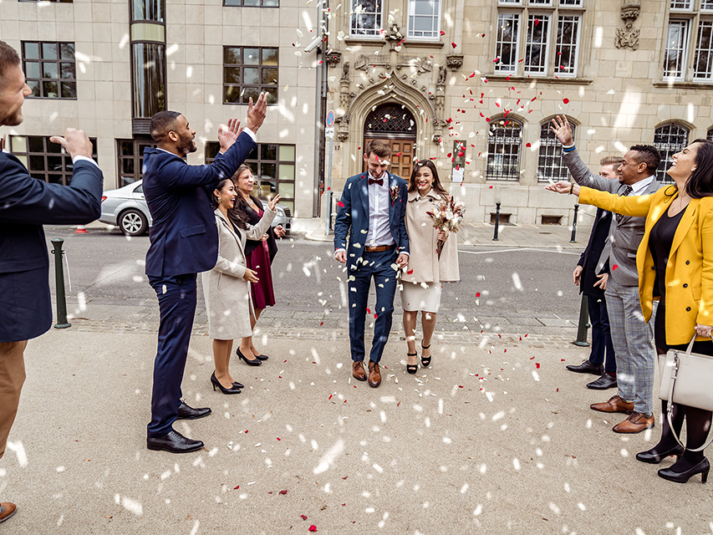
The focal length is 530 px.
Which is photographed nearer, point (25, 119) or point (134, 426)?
point (134, 426)

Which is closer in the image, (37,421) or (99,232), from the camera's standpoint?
(37,421)

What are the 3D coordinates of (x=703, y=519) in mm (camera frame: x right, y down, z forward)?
(1950, 1417, 2953)

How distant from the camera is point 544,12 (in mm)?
19208

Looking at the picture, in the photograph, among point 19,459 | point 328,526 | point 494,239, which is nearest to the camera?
point 328,526

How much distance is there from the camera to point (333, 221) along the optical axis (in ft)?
55.5

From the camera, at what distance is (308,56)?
62.8ft

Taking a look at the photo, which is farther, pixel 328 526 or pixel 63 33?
pixel 63 33

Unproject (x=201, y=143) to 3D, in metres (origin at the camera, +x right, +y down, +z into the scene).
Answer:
(-5.78, -4.64, 19.71)

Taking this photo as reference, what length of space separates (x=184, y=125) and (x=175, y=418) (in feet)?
6.61

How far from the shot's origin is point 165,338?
360cm

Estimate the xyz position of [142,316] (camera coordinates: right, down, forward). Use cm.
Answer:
(-274, 63, 676)

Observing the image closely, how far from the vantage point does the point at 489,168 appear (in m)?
19.9

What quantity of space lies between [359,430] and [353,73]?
17.2 meters

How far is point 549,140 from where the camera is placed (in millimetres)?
19722

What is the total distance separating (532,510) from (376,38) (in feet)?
59.9

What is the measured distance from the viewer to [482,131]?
1922 cm

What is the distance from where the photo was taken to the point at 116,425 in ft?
12.8

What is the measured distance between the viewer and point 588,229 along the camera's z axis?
18.9 m

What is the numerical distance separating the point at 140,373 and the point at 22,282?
9.21 feet

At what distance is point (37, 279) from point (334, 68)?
18150 mm

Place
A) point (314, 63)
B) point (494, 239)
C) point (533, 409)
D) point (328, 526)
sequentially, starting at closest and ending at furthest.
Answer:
point (328, 526)
point (533, 409)
point (494, 239)
point (314, 63)

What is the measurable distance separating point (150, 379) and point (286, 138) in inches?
632
